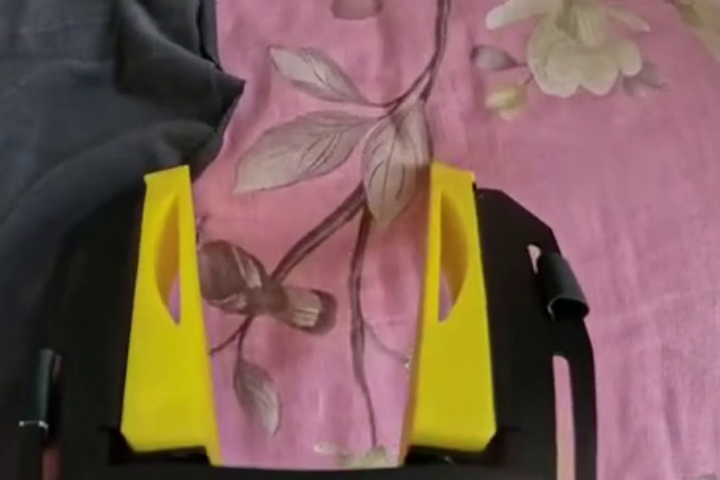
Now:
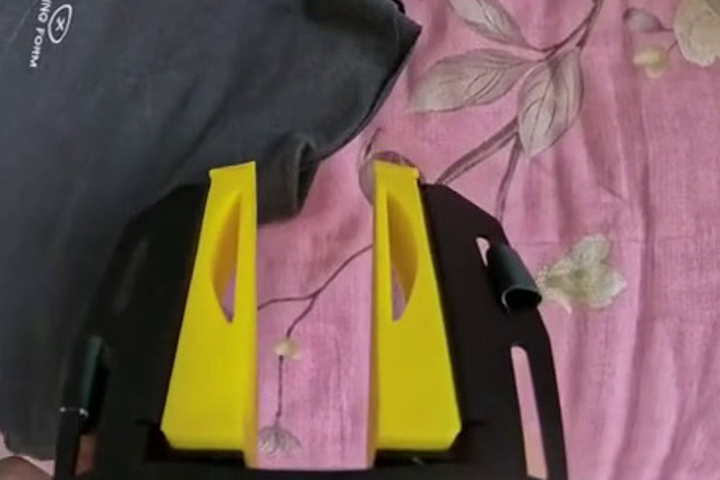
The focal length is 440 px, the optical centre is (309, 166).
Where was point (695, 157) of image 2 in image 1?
[568, 196]
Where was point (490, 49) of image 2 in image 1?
[323, 111]
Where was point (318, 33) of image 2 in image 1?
[129, 109]
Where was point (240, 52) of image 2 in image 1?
[47, 136]
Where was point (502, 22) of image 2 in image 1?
[335, 79]
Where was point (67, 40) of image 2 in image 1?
out of view
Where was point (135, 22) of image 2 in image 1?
out of view
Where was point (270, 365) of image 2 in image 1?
out of view
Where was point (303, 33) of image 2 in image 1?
[114, 110]
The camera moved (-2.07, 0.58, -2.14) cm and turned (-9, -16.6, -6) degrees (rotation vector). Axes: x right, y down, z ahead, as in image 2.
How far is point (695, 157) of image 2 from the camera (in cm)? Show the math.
In image 1: (568, 196)
Lens distortion: too large to triangulate
Estimated depth ≈ 13.0 cm
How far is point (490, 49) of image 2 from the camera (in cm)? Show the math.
In image 1: (323, 111)
Lens distortion: too large to triangulate
Estimated depth ≈ 16.5 cm
